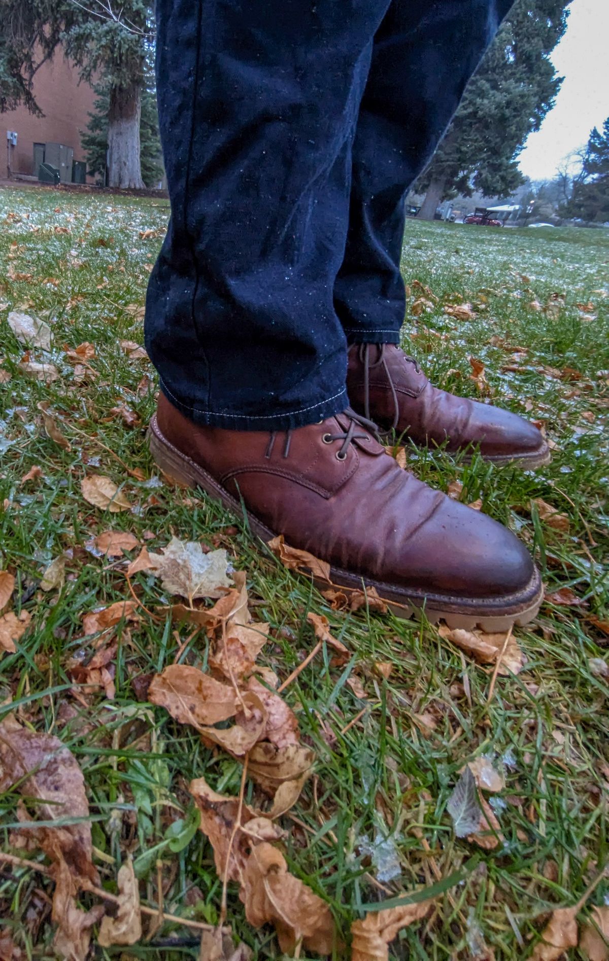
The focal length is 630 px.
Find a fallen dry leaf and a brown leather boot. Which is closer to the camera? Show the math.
Fallen dry leaf: pixel (285, 902), depth: about 28.0 cm
Brown leather boot: pixel (358, 514), depth: about 45.2 cm
Compare the depths: 28.0 < 45.2
Closer: fallen dry leaf
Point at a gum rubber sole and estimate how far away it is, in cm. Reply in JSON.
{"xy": [347, 578], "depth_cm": 44.8}
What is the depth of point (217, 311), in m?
0.415
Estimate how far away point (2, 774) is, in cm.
29.8
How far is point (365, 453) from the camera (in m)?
0.474
